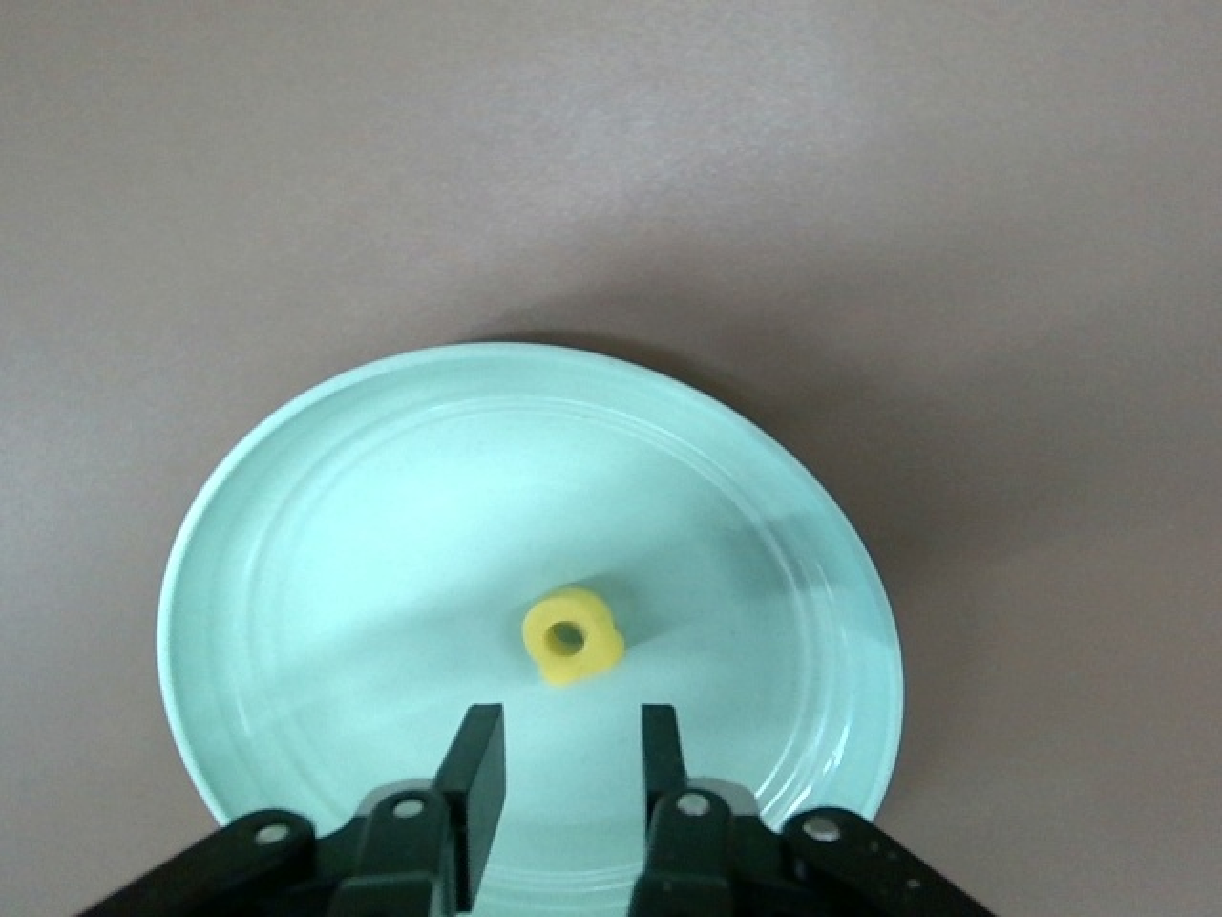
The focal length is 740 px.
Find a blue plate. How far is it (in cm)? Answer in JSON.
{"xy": [363, 558], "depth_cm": 20.4}
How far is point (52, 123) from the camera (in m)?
0.183
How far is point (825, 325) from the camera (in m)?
0.185
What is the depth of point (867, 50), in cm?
16.7
